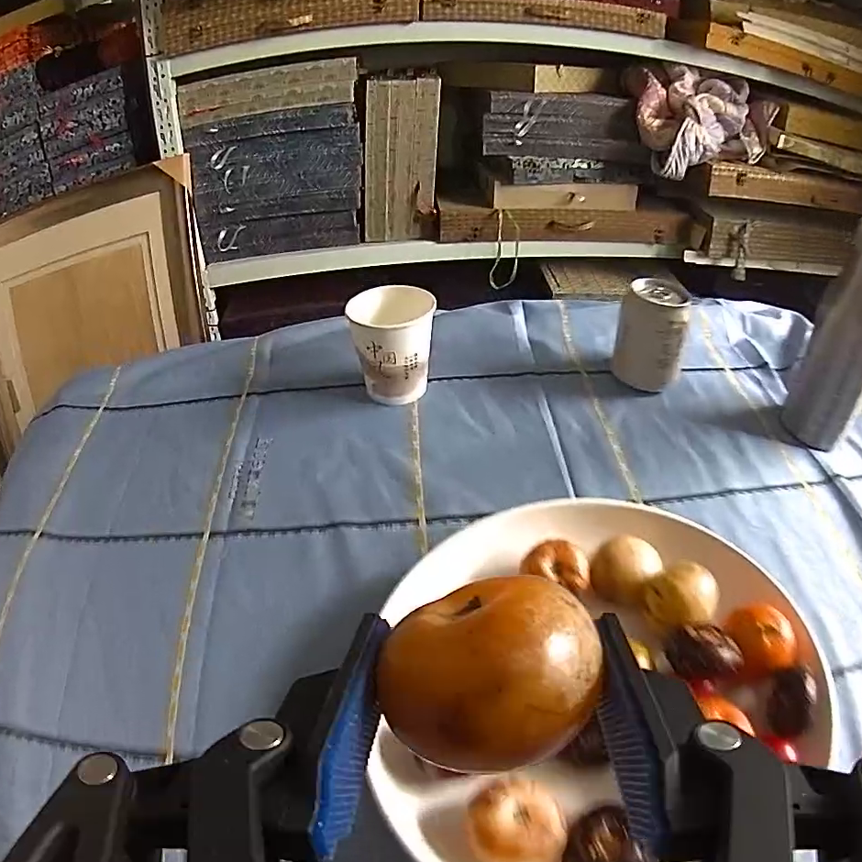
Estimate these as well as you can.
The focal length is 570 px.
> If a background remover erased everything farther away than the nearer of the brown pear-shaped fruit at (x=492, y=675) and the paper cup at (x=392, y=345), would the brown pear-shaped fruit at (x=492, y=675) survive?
Yes.
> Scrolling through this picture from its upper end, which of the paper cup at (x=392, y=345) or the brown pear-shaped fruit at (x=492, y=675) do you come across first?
The paper cup.
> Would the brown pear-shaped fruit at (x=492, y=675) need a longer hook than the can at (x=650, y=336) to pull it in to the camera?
No.
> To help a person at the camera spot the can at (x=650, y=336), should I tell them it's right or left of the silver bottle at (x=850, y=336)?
Left.
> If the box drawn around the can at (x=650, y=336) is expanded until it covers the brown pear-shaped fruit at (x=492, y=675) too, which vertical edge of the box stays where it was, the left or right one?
Right.
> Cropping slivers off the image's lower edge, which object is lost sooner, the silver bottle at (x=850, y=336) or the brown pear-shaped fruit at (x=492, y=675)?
The brown pear-shaped fruit.
